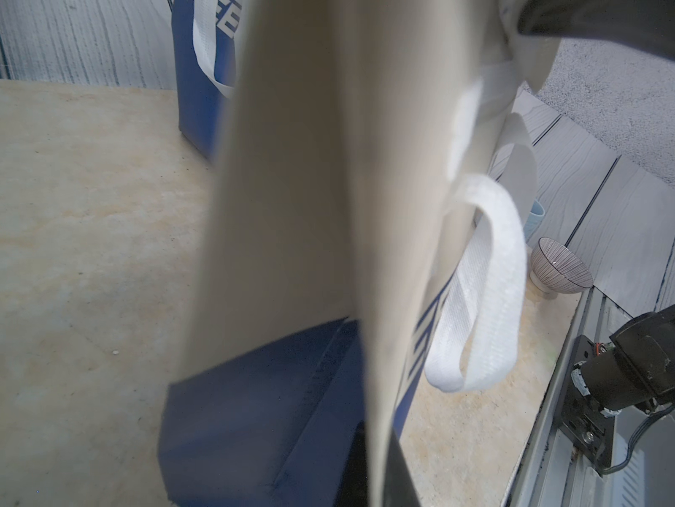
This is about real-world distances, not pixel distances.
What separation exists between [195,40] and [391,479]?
1.249ft

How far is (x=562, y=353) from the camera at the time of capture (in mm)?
388

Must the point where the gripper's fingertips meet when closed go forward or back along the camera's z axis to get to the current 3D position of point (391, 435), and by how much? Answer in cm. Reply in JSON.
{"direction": "back", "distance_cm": 3.2}

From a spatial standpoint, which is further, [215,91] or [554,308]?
[554,308]

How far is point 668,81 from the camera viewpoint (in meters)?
0.421

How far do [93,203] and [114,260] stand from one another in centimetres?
7.2

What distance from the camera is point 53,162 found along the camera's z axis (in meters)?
0.322

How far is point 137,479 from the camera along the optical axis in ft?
0.605

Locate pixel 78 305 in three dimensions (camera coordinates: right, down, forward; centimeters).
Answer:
(-19.8, 3.8, 24.1)

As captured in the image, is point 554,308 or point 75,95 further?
point 554,308

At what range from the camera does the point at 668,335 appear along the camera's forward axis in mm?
266

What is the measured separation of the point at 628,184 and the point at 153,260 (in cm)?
76.3

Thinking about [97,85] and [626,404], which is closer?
[626,404]

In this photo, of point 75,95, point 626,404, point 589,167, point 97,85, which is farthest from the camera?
point 589,167

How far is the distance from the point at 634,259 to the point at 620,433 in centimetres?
35.9

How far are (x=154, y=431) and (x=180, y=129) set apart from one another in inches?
12.66

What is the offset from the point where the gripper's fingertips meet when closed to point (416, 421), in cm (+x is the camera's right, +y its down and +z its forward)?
(6.7, 9.7, 17.0)

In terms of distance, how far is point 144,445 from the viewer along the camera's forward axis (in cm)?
19.6

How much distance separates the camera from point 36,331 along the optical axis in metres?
0.222

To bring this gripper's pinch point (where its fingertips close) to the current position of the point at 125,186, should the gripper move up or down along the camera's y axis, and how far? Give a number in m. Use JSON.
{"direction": "up", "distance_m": 0.120}

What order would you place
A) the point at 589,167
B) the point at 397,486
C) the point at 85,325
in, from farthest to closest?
1. the point at 589,167
2. the point at 85,325
3. the point at 397,486

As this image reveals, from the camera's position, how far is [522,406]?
1.015ft

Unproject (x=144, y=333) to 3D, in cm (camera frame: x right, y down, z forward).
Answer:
(-15.1, 6.0, 24.2)

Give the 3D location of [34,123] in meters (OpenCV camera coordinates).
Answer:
(-0.317, -0.128, 0.348)

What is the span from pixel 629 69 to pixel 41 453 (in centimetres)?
83.4

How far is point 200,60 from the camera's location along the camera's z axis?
31.4 cm

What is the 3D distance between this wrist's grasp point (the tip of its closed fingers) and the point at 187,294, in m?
0.234
